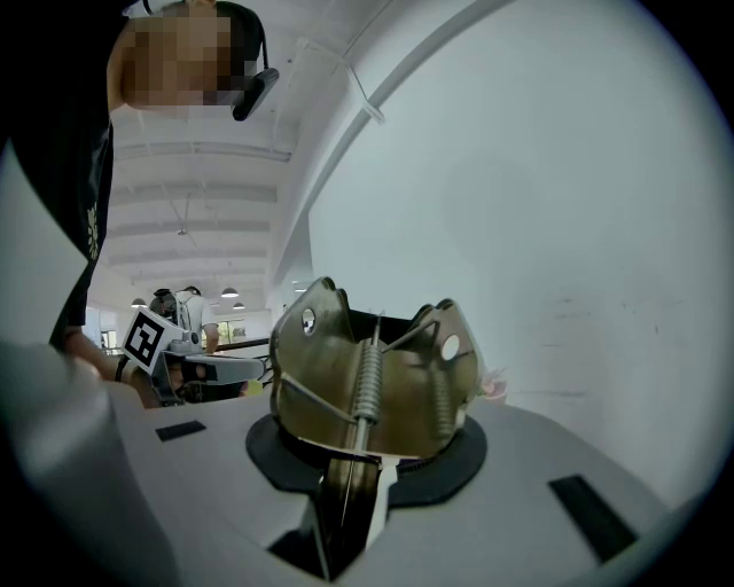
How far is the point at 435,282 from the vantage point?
50.2 centimetres

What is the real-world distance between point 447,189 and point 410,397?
1.779ft

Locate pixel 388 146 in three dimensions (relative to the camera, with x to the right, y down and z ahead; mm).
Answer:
(82, -624, 605)

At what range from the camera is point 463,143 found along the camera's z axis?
1.204 feet

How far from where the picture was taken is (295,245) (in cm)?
211.1

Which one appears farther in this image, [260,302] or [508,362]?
[260,302]

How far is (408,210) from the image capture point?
1.835ft

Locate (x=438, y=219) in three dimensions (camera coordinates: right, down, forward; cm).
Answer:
(20.8, -21.7, 47.3)

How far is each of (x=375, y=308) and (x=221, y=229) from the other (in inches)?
177.54

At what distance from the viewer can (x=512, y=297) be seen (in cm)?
33.0

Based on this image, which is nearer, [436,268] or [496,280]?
[496,280]

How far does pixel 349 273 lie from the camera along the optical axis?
910 millimetres

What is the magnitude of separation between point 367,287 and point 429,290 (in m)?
0.326

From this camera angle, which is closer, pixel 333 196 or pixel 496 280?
pixel 496 280

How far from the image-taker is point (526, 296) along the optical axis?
0.302 meters

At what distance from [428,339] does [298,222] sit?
183.7cm

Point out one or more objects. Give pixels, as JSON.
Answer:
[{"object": "brass-coloured metal spring clip", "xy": [373, 373]}]

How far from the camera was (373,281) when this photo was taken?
74.2 centimetres
